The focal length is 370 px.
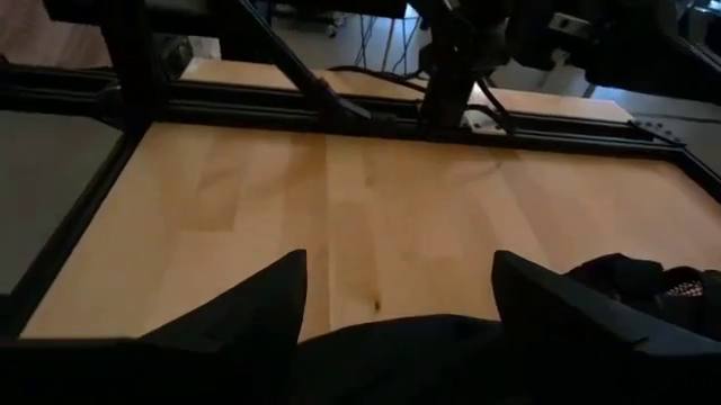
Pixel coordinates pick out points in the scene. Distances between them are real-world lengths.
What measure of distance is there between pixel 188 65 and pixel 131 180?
25.8 centimetres

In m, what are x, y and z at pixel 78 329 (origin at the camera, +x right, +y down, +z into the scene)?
(-0.190, 0.084, 0.243)

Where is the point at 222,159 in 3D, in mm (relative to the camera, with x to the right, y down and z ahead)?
(-150, -48, 394)

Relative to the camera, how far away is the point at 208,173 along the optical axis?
37.5 cm

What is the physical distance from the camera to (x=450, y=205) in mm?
396

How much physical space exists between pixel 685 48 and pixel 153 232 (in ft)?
1.33

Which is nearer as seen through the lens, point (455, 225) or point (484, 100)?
point (455, 225)

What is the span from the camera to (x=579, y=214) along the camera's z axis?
16.51 inches

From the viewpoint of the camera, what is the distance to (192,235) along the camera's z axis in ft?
1.03

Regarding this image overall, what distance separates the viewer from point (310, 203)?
365mm

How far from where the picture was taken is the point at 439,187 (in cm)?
41.5

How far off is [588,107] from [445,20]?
40.2 centimetres

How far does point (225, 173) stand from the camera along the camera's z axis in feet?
1.24

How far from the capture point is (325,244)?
32.9cm

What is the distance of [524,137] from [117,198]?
19.16 inches

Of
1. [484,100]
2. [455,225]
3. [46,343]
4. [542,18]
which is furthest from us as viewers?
[484,100]

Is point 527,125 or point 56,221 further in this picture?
point 527,125
